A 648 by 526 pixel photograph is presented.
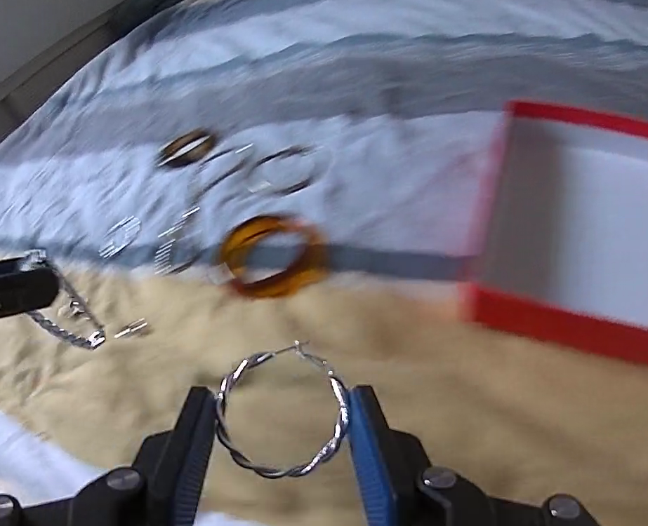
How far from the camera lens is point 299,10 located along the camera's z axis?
82.1cm

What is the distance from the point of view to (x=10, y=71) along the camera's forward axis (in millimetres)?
1215

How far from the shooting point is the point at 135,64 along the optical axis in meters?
0.876

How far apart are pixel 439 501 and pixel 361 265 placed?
0.225 m

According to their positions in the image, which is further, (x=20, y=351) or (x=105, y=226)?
(x=105, y=226)

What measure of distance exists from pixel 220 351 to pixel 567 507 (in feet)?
0.746

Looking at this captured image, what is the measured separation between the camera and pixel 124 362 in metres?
0.274

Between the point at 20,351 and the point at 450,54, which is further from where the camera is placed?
the point at 450,54

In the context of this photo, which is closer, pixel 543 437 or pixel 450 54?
pixel 543 437

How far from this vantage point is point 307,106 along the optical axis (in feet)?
1.524

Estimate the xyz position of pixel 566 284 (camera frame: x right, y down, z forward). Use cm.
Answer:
(15.6, 1.2, 24.5)

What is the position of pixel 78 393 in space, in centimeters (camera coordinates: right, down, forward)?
(-17.5, 9.3, 26.3)

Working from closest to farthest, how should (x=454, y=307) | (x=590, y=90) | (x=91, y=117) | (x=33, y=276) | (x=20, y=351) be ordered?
(x=33, y=276)
(x=454, y=307)
(x=20, y=351)
(x=590, y=90)
(x=91, y=117)

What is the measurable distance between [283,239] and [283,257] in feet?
0.064

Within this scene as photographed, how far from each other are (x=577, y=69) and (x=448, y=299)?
1.246ft

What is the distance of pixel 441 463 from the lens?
0.614ft

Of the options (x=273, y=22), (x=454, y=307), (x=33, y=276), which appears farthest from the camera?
(x=273, y=22)

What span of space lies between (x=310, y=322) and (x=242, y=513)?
0.392ft

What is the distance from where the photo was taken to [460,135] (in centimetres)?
36.6

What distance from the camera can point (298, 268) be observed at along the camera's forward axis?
290 millimetres

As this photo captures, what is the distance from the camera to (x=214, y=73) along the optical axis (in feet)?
2.138

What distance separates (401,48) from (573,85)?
239 millimetres

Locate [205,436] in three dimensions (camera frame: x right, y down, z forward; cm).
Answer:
(-2.7, 4.0, 9.1)
